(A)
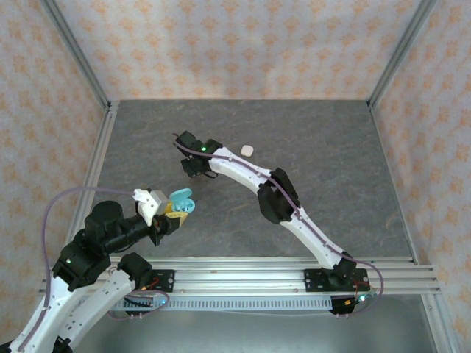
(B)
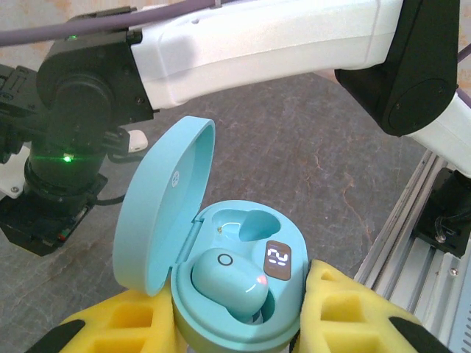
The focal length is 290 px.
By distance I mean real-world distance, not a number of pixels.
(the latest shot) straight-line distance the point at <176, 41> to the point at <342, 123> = 53.8 cm
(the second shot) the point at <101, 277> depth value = 35.5 cm
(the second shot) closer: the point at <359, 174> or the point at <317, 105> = the point at <359, 174>
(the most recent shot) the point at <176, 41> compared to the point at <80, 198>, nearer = the point at <176, 41>
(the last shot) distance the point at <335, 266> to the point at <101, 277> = 30.4 cm
